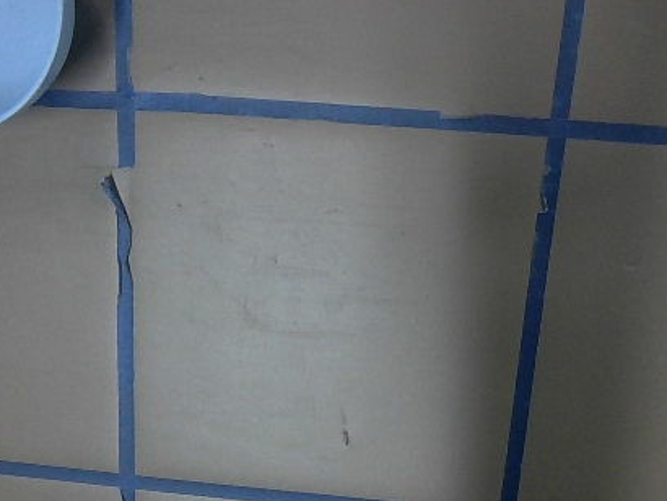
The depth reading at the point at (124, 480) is 479 mm.
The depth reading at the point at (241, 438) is 464 mm.
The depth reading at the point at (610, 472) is 446 mm.
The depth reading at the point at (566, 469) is 448 mm.
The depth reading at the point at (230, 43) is 418 mm.
